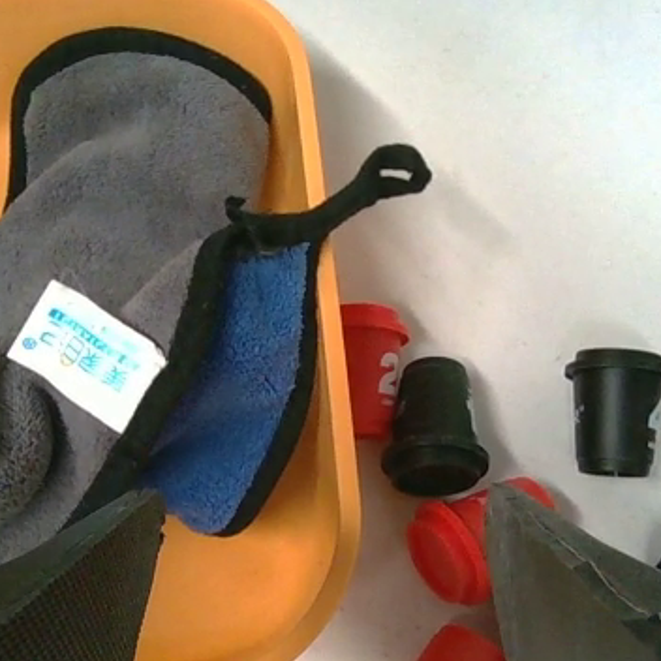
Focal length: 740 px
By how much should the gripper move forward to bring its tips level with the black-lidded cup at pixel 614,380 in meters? That'd be 0.090 m.
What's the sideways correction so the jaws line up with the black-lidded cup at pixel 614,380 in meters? 0.105 m to the right, more or less.
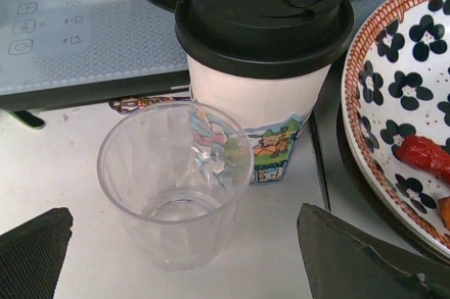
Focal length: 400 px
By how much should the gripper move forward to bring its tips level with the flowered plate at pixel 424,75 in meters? That'd be 0.129 m.
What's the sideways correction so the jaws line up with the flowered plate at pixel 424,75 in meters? 0.160 m to the right, more or less.
